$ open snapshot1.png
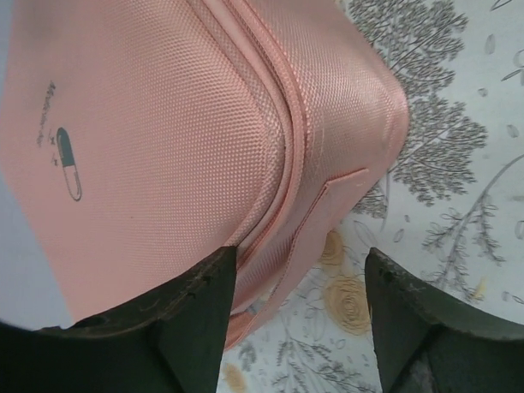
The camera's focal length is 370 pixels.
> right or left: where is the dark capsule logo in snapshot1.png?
left
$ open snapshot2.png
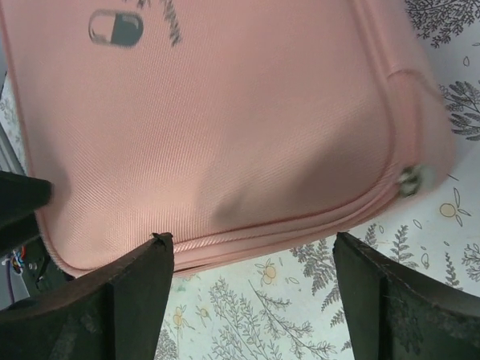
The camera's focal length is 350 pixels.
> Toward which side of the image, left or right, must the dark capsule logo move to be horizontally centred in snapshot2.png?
right
